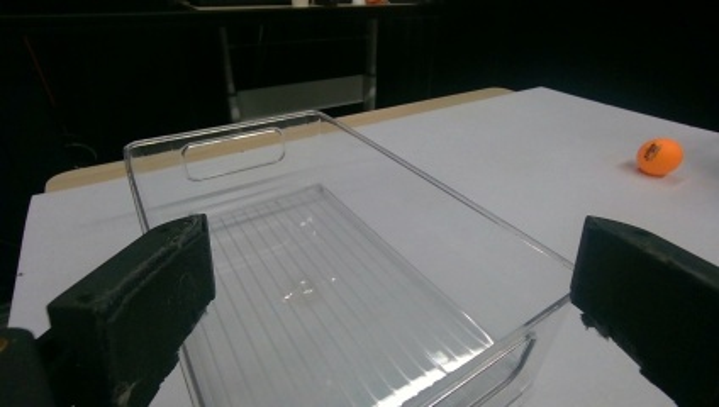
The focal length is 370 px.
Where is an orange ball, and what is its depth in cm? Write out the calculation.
Pixel: (660, 155)
Edge pixels: (659, 138), (659, 175)
Size in pixels = 175 - 138 = 37 px
Real size ≈ 4.1 cm
Distance from the camera = focal length · real size / size in pixels = 370 · 4.1 / 37 = 41.0 cm
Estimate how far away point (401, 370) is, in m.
0.200
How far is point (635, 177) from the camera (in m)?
0.411
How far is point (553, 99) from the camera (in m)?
0.684
